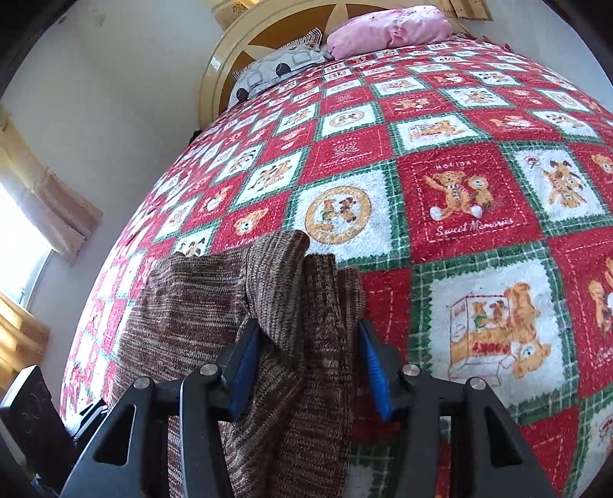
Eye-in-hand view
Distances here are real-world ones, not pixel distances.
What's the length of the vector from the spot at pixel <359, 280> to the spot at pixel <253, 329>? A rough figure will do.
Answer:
2 in
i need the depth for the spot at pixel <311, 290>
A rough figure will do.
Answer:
4 in
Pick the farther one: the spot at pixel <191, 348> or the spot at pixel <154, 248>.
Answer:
the spot at pixel <154, 248>
